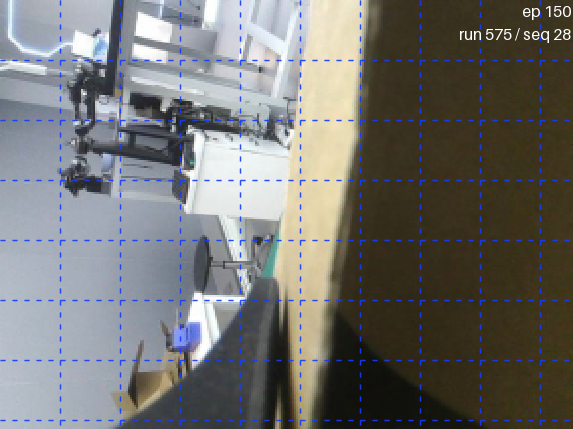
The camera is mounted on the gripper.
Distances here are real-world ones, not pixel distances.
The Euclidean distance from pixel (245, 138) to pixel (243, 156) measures 0.9ft.
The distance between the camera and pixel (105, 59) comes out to 8.2ft.
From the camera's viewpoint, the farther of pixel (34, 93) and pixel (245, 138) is pixel (34, 93).
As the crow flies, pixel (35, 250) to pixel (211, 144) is 5.3ft.
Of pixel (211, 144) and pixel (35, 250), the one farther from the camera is pixel (35, 250).
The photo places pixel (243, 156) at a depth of 8.4ft.
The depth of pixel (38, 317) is 8.9ft.
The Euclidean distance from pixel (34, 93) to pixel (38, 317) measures 9.1ft.
